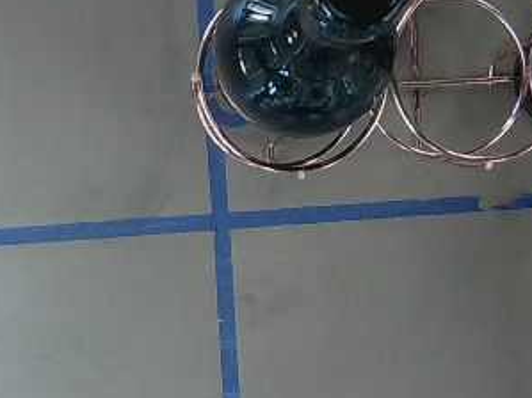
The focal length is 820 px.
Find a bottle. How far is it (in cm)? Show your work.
Pixel: (306, 77)
Edge pixels: (220, 14), (394, 50)
Apparent size = √((394 − 220)² + (50 − 14)²) = 178 px
True size ≈ 7.0 cm
Depth = focal length × true size ÷ apparent size = 820 × 7.0 ÷ 178 = 32.2 cm
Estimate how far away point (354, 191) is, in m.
0.482
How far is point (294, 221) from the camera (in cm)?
48.1
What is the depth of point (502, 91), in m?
0.482
